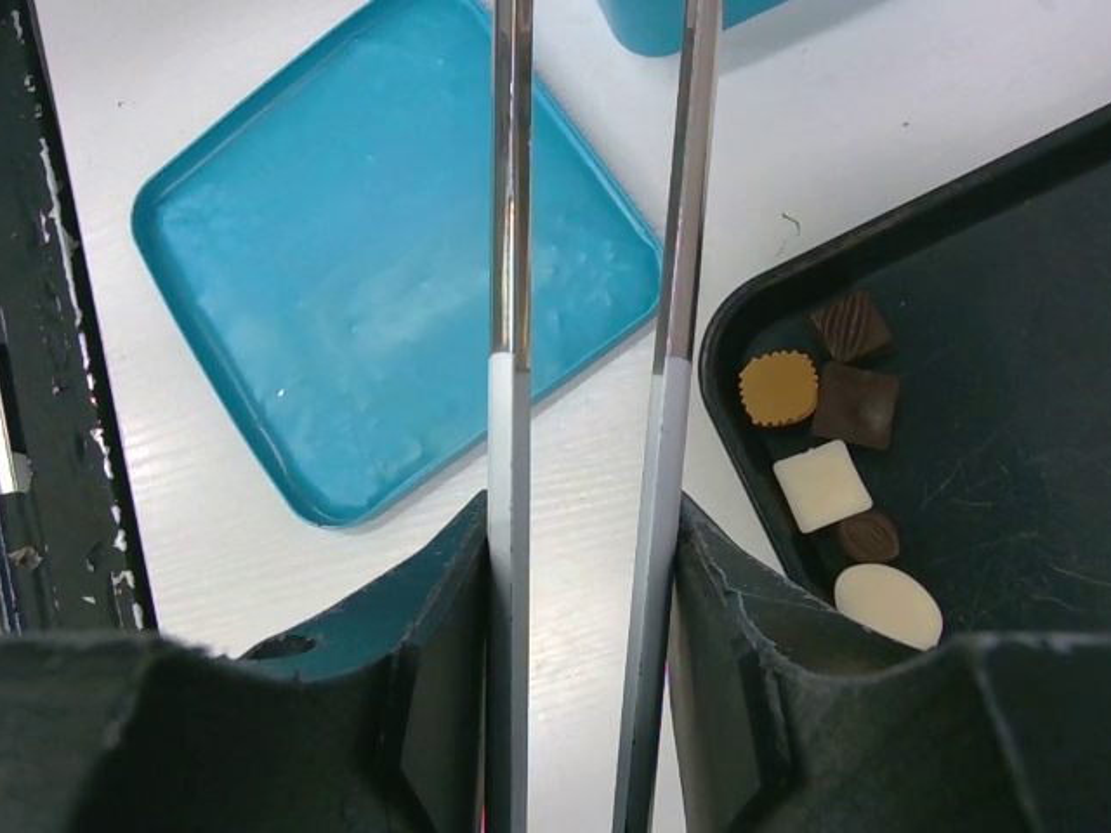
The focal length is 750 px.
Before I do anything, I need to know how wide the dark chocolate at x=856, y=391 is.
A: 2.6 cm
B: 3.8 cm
A
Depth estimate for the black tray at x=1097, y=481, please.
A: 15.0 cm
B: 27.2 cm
B
